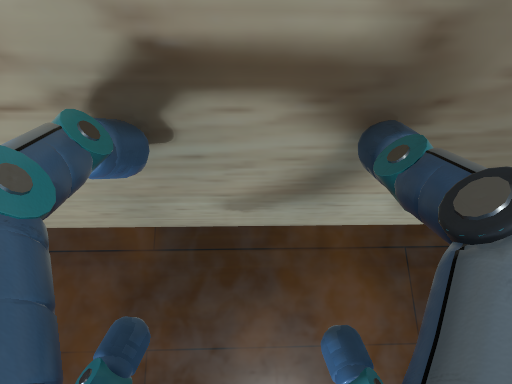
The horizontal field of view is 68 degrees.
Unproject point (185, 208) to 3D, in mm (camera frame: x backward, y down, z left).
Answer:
(-182, 8, 34)

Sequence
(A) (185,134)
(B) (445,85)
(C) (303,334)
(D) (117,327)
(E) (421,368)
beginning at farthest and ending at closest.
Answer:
1. (C) (303,334)
2. (D) (117,327)
3. (A) (185,134)
4. (B) (445,85)
5. (E) (421,368)

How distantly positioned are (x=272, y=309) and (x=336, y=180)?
0.525 meters

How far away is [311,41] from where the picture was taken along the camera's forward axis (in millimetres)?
76

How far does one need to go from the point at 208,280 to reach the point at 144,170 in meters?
0.535

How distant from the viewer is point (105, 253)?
0.654 m

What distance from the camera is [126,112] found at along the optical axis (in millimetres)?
100

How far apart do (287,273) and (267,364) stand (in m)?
0.148

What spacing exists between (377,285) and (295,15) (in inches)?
25.61

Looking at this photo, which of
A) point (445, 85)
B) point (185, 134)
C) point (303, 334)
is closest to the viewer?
point (445, 85)

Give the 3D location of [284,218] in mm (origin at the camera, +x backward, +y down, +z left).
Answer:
(-203, 14, -15)

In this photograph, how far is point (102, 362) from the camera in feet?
0.408

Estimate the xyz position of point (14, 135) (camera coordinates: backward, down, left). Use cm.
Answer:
(-11.0, -1.6, 7.0)

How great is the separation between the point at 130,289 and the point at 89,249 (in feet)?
0.335

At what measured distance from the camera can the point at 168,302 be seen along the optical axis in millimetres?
632

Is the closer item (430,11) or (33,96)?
(430,11)

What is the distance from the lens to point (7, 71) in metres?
0.083

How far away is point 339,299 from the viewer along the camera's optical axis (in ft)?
2.119

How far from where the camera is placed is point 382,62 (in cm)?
8.3

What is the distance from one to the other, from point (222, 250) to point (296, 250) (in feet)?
0.427

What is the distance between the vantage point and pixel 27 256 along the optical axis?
53 mm

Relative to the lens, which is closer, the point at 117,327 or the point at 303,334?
the point at 117,327
